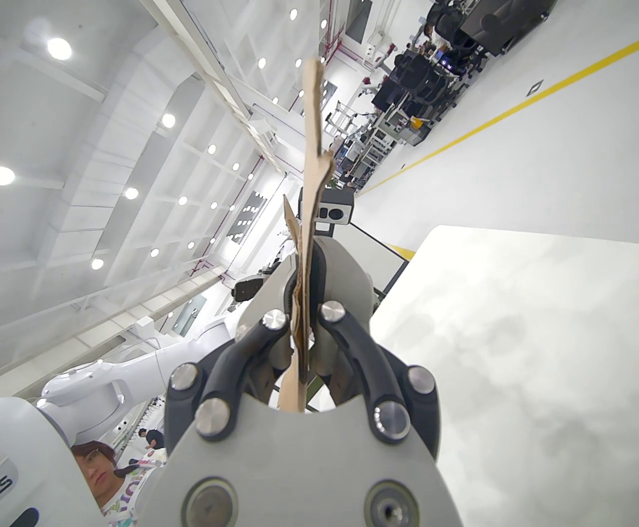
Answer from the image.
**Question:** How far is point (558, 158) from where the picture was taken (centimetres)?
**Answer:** Approximately 112.3 centimetres

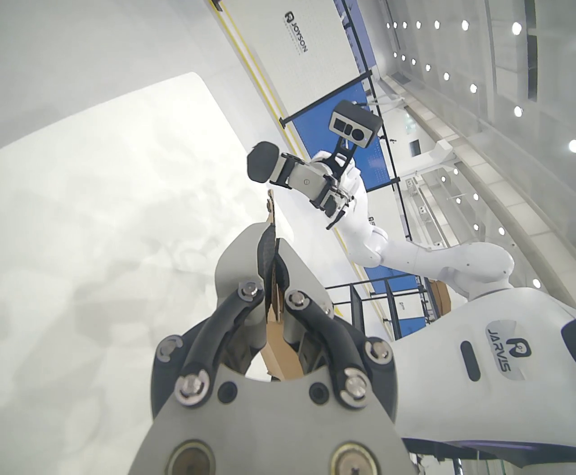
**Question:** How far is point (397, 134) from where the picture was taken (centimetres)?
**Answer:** Approximately 546.7 centimetres

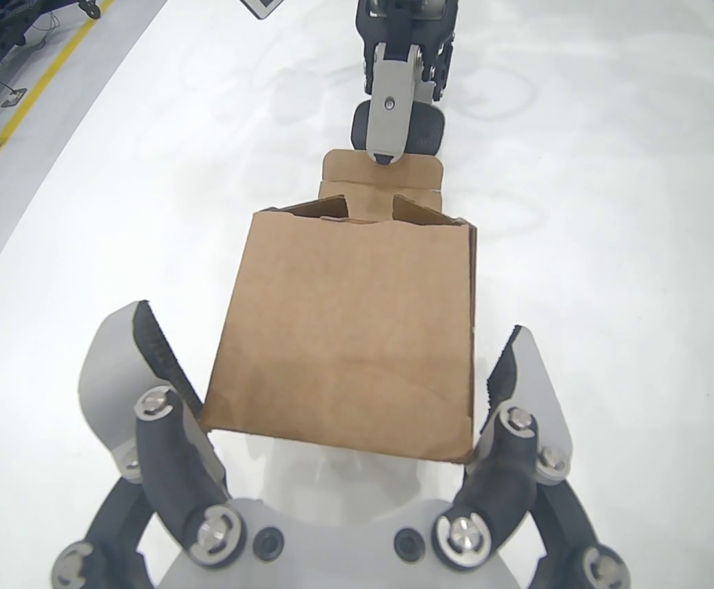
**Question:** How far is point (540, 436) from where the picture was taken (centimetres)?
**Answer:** Approximately 8.2 centimetres

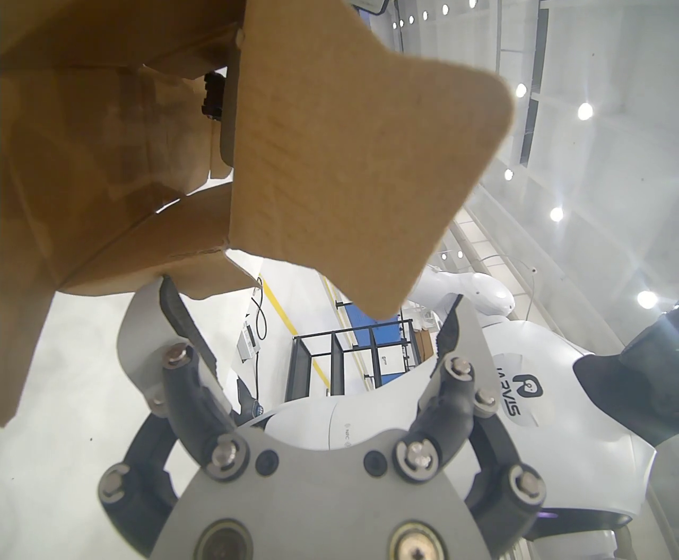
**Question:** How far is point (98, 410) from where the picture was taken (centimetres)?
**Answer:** Approximately 24.5 centimetres

